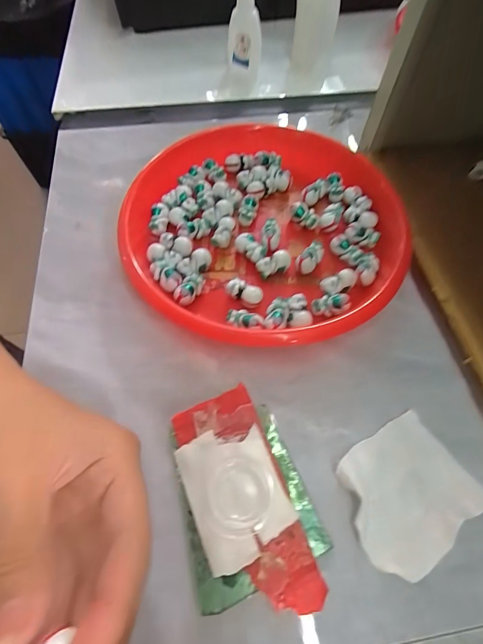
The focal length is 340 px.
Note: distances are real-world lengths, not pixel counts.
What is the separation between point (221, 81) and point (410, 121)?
0.723ft

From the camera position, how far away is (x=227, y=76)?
366 millimetres

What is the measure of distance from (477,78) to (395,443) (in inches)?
11.16

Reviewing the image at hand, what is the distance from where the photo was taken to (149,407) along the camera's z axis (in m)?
0.196

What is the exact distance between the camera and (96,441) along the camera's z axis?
148 mm

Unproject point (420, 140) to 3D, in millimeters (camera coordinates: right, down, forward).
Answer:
(159, -161, 299)

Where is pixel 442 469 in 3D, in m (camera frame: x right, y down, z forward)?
(0.110, 0.080, 0.183)

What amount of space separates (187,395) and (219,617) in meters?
0.104

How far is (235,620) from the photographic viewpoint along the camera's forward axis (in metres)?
0.153

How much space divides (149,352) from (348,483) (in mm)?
139

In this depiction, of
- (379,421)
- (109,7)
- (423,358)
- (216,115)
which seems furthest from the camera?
(109,7)

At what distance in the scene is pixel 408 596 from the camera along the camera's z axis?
15.9 cm

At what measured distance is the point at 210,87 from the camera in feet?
1.323

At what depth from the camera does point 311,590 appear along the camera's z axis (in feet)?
0.511

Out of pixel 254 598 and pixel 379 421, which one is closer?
pixel 254 598

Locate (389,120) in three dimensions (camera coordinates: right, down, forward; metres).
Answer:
(0.120, -0.163, 0.272)

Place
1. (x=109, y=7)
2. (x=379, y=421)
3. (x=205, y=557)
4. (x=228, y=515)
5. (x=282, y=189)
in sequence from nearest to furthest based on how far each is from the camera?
1. (x=228, y=515)
2. (x=205, y=557)
3. (x=379, y=421)
4. (x=282, y=189)
5. (x=109, y=7)

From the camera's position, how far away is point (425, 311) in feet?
0.760

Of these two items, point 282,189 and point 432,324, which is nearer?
point 432,324

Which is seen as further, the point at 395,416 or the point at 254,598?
the point at 395,416

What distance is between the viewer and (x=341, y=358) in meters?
0.215

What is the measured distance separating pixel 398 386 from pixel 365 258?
89 millimetres

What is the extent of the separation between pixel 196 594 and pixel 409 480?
0.398ft
